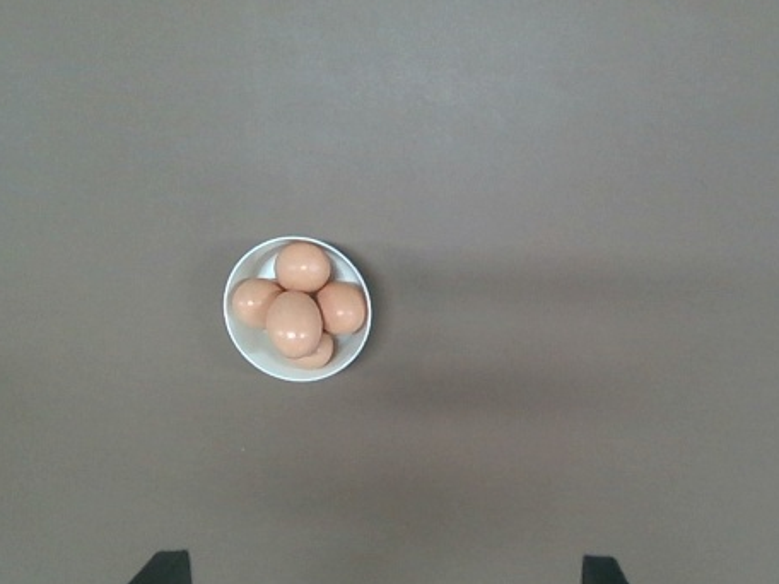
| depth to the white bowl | 0.55 m |
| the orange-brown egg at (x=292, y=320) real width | 0.04 m |
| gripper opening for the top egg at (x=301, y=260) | 0.04 m |
